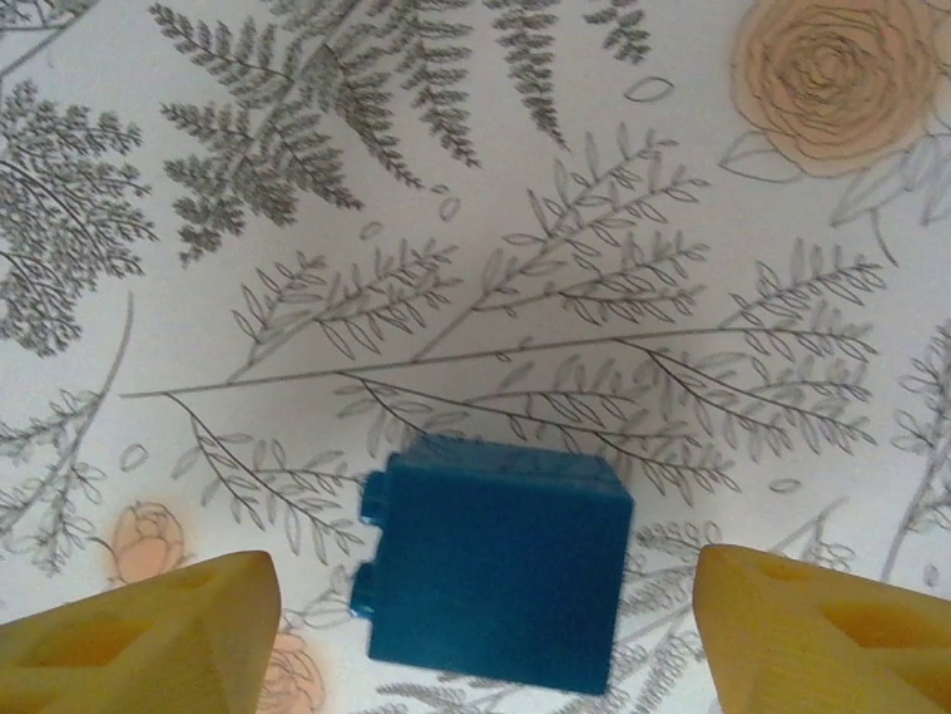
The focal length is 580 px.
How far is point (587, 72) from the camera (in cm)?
11.7
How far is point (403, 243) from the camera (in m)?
0.120
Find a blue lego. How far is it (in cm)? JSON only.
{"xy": [491, 564], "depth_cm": 8.9}
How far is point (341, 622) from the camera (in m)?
0.123
